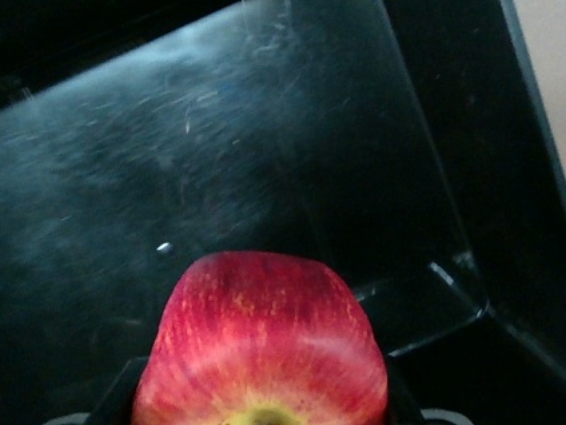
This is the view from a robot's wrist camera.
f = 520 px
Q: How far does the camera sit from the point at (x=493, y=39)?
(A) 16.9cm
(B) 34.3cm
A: A
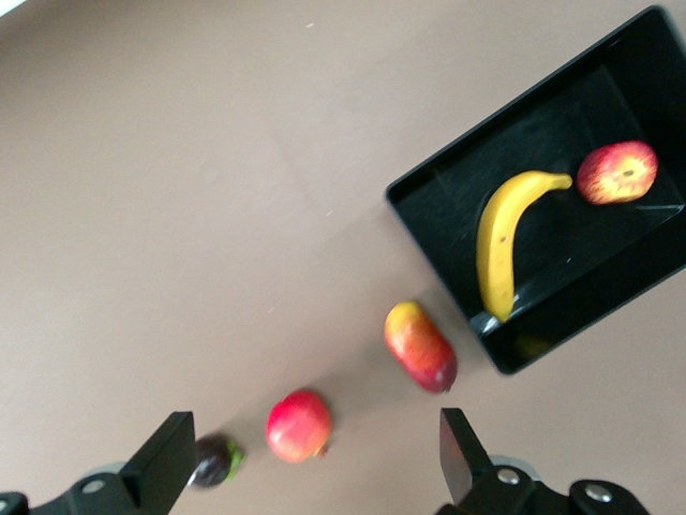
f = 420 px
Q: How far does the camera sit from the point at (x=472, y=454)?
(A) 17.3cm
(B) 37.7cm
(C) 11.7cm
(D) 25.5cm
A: C
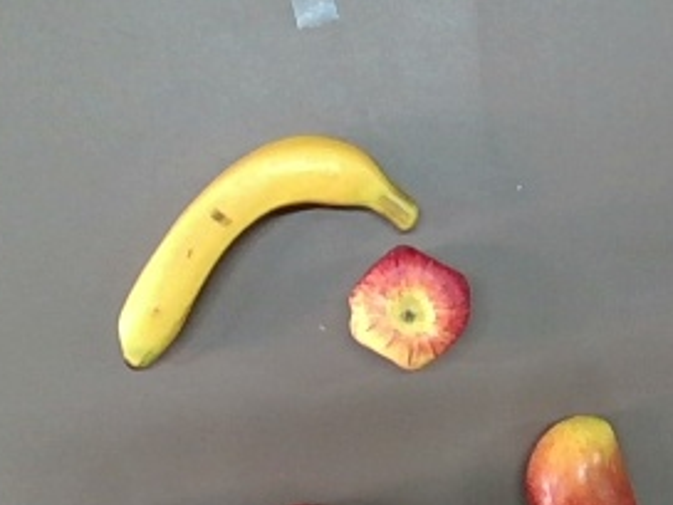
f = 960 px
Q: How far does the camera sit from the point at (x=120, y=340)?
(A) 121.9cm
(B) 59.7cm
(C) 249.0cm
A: B
